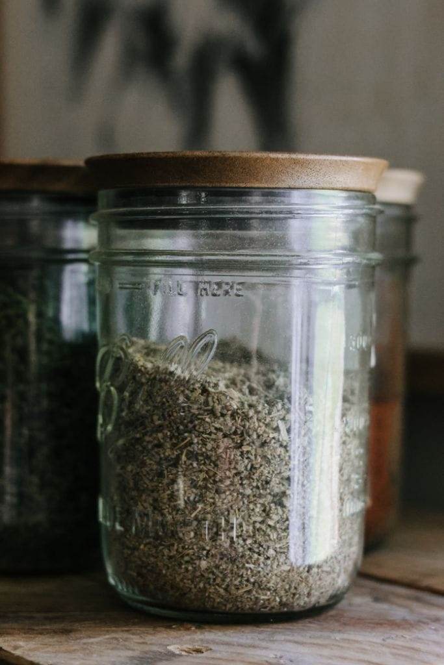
<question>Work out how long the jar behind with dark contents seen at x=389, y=350 is. Report lengths in centimeters. Number only.</question>
<answer>13.9</answer>
<question>20cm of clearance, enough for the glass mason jar seen at x=233, y=379? Answer yes or no.</question>
<answer>Yes.</answer>
<question>Is it the tan wooden lid seen at x=238, y=170 or the glass mason jar seen at x=233, y=379 that's larger?</question>
<answer>glass mason jar</answer>
